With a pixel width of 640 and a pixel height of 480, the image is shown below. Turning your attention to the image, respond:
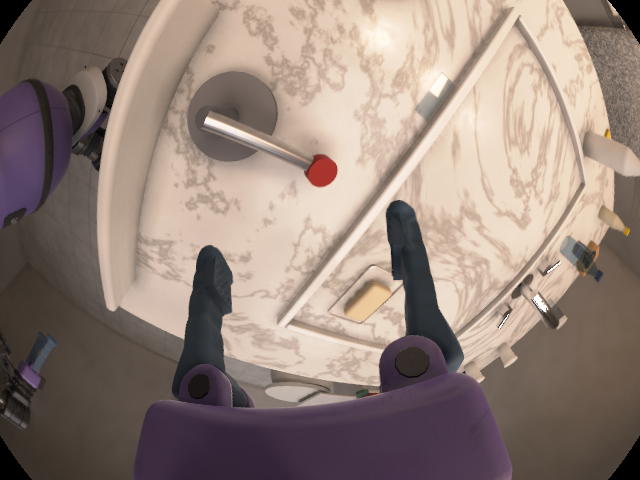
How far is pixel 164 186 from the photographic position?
0.884ft

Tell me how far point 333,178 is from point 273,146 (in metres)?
0.077

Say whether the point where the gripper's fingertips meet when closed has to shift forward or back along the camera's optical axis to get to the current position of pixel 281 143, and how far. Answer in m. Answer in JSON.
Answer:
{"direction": "forward", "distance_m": 0.064}

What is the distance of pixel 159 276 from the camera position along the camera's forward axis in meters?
0.355

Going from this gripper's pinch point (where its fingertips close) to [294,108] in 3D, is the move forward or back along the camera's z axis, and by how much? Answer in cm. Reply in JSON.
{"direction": "forward", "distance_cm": 10.2}

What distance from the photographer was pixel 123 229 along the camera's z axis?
243 millimetres

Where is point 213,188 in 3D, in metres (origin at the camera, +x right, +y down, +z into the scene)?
(-0.146, -0.071, 0.281)

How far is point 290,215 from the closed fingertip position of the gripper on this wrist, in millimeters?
184

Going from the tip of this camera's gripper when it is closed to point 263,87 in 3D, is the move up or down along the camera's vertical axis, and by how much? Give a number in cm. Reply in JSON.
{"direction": "up", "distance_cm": 16.9}

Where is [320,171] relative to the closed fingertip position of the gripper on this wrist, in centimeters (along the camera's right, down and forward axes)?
(1.1, -7.3, 9.4)

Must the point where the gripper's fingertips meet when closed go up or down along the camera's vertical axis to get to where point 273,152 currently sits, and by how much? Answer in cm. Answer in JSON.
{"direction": "up", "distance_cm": 8.3}

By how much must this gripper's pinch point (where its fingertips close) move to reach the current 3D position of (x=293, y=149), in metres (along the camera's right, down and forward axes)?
(-0.016, -0.090, 0.073)

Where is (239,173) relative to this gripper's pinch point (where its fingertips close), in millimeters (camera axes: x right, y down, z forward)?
(-95, -88, 139)

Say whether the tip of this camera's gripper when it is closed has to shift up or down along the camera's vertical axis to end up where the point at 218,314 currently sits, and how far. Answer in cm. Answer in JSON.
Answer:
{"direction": "down", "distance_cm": 3.6}

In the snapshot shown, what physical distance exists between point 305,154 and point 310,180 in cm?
2.8

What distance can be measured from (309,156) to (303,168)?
0.014 meters

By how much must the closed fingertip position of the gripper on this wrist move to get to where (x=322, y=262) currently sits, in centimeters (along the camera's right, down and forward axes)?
(1.4, 3.4, 22.0)

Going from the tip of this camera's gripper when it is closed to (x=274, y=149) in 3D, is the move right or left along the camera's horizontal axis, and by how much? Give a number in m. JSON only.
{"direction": "left", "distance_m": 0.032}

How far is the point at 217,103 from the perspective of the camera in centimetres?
20.7

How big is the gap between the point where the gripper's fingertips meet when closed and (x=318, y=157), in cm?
12.4
